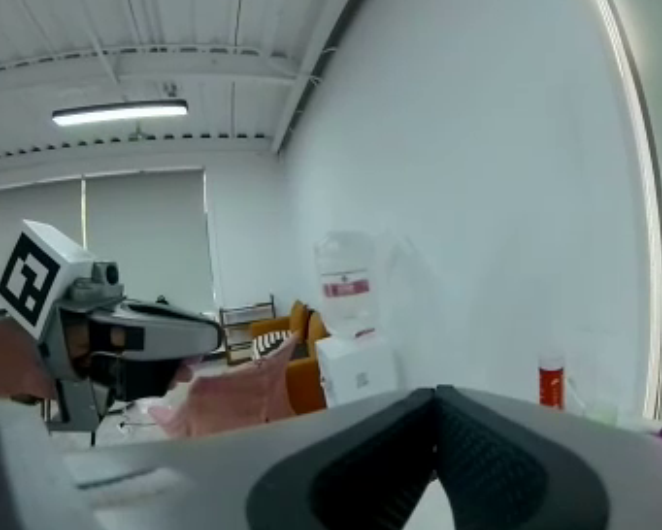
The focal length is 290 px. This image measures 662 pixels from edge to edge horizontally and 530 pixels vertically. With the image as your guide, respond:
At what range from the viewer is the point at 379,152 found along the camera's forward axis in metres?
1.37

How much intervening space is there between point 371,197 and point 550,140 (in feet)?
3.40

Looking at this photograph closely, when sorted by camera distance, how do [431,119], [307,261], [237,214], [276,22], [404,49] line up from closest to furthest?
[431,119] < [404,49] < [276,22] < [307,261] < [237,214]

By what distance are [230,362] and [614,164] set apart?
3974 mm

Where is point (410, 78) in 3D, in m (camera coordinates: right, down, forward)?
(0.285, -0.775, 1.048)

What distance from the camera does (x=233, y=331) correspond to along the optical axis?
13.203ft

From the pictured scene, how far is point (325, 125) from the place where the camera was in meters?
2.21

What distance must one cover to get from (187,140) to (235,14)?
8.341ft

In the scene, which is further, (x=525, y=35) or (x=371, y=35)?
(x=371, y=35)

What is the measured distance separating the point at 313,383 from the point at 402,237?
1338 millimetres

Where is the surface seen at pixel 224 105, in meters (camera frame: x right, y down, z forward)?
(-1.268, -1.699, 3.104)

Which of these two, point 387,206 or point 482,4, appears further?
point 387,206

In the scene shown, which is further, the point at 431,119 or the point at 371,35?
the point at 371,35

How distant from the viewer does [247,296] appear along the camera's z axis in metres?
4.18

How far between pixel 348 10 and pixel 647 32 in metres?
1.93

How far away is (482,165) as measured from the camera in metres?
0.74

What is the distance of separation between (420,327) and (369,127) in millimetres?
1046

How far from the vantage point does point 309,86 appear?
2.63m

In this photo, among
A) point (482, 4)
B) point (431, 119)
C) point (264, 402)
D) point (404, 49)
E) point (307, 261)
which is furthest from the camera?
point (307, 261)

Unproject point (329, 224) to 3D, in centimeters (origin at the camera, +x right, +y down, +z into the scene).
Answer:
(-2.1, -30.7, 226.4)

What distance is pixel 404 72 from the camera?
109.1 cm

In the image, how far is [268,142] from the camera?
164.39 inches

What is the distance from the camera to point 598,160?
0.41 meters
